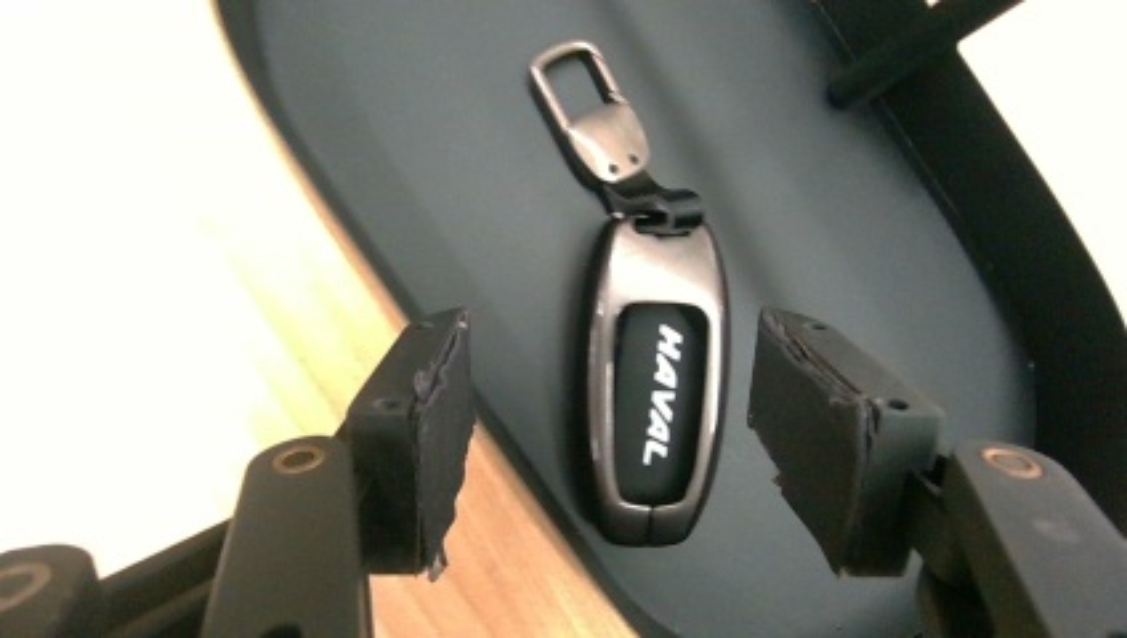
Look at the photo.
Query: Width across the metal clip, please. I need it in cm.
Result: 2.2 cm.
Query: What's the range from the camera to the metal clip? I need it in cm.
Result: 16.4 cm.
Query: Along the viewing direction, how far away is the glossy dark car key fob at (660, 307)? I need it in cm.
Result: 14.9 cm.
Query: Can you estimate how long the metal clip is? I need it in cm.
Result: 4.3 cm.
